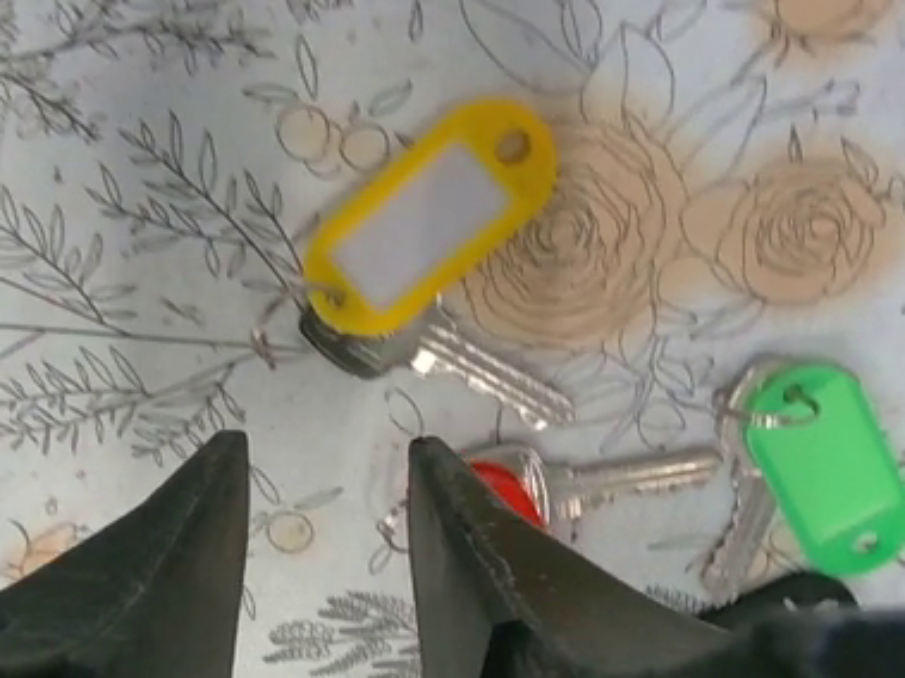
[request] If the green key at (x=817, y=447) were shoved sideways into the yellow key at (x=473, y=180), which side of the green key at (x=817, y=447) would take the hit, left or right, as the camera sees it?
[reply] left
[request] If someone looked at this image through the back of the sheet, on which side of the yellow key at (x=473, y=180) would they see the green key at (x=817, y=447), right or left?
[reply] left
